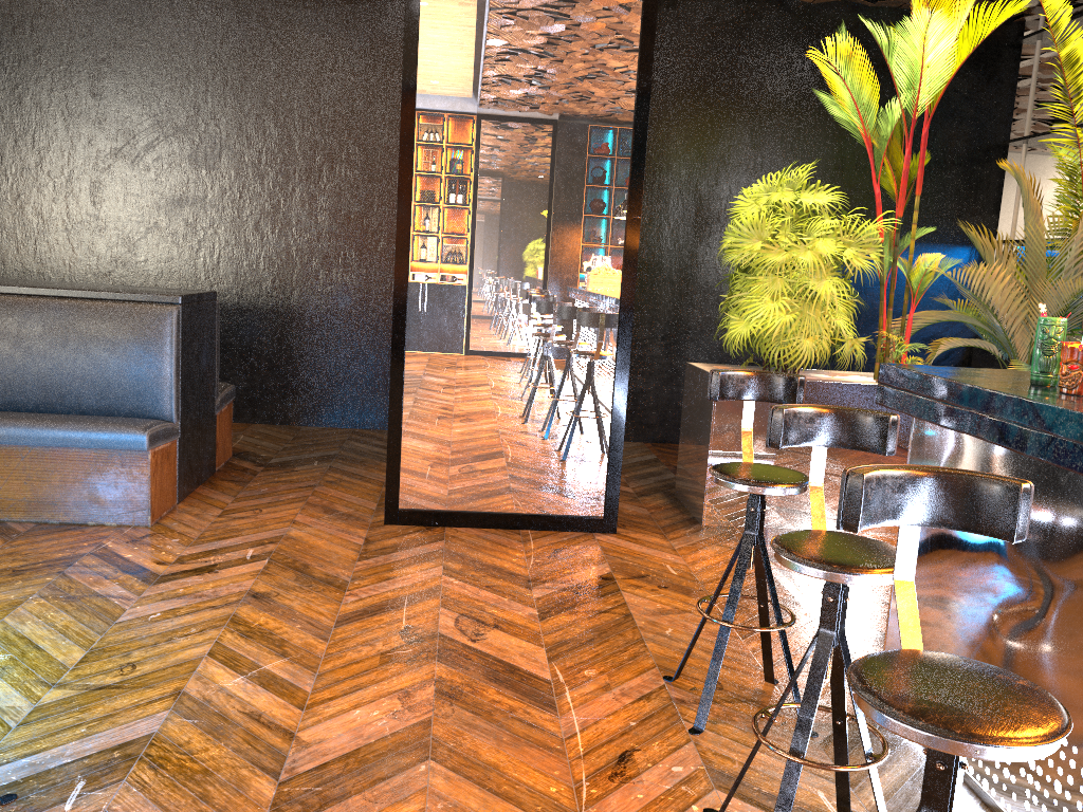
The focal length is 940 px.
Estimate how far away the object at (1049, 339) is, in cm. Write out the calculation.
Edge pixels: (1044, 304), (1033, 384)
True size ≈ 23.3 cm
Size in the image = √((1044 - 1033)² + (384 - 304)²) = 81 px
Distance from the camera = focal length · true size / size in the image = 940 · 23.3 / 81 = 270.4 cm
